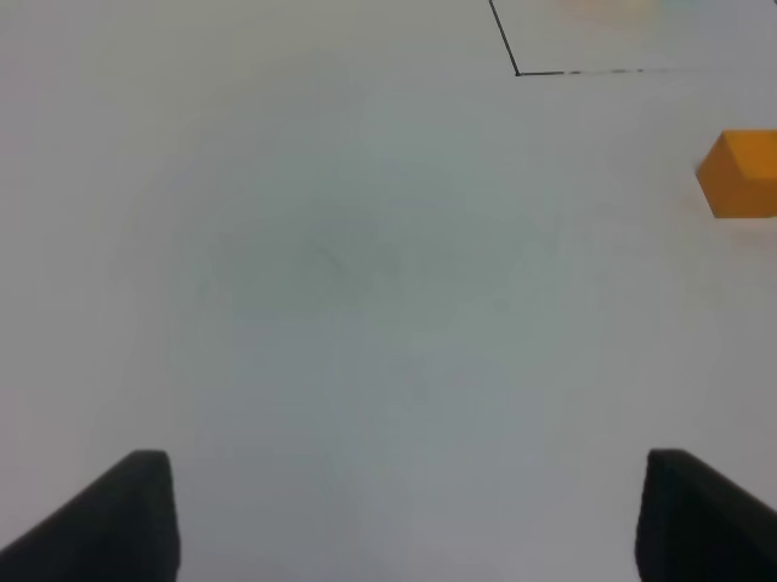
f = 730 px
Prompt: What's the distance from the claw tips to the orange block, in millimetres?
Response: 381 mm.

